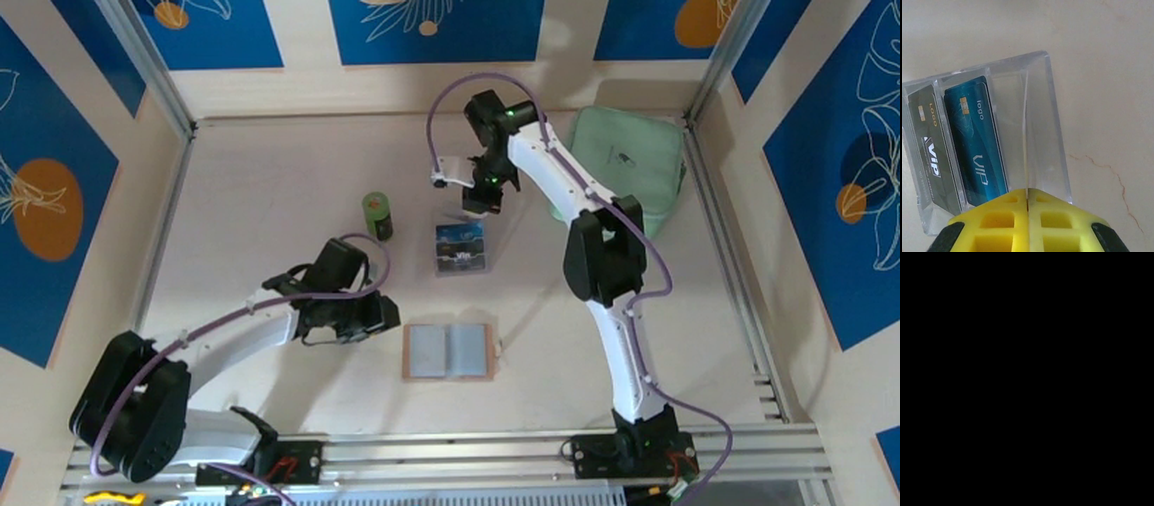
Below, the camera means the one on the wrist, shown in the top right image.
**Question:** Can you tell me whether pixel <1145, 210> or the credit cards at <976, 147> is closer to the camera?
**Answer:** The nearer one is the credit cards at <976, 147>.

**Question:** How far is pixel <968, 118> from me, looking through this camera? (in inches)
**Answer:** Its depth is about 5.1 in.

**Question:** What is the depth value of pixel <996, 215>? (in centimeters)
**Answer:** Somewhere near 7.1 cm.

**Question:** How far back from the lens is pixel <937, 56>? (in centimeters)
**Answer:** It's about 16.6 cm away.

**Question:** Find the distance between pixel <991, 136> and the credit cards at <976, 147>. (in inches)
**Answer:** I get 0.7 in.

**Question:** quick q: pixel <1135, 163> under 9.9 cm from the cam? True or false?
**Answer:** False.

